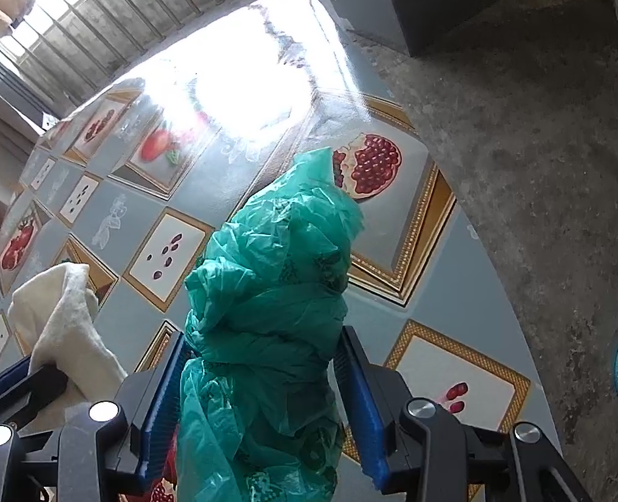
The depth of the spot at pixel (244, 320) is 98 millimetres.
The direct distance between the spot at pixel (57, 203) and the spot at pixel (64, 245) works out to 103 millimetres.
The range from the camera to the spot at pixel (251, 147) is 277 millimetres.
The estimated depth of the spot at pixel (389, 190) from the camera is 208 millimetres.
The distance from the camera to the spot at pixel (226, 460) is 81 millimetres.
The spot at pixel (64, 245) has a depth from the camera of 339 millimetres.
